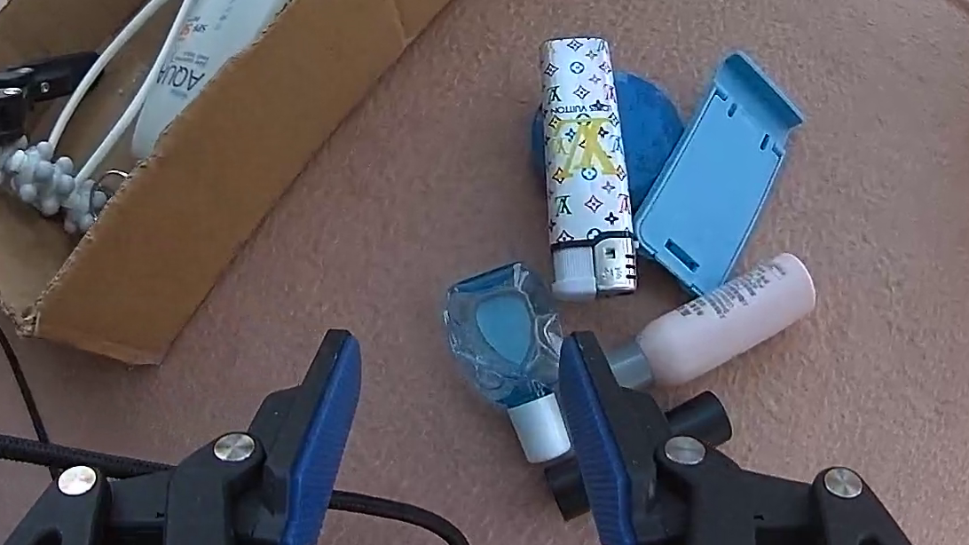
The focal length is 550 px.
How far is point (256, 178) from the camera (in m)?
0.164
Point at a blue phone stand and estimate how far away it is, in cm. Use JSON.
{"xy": [717, 171], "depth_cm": 15.6}
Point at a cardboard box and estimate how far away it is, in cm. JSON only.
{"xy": [243, 138], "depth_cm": 14.9}
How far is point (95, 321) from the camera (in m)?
0.130
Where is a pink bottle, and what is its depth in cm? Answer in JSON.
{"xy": [721, 318], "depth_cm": 13.3}
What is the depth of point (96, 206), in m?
0.181
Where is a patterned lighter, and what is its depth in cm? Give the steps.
Position in the image: (585, 164)
Opposite edges: (543, 170), (625, 163)
Apparent span = √((625 − 543)² + (170 − 163)²) = 82 px
Real span ≈ 2.4 cm
Distance = focal length × real span ÷ apparent span = 550 × 2.4 ÷ 82 = 16.1 cm
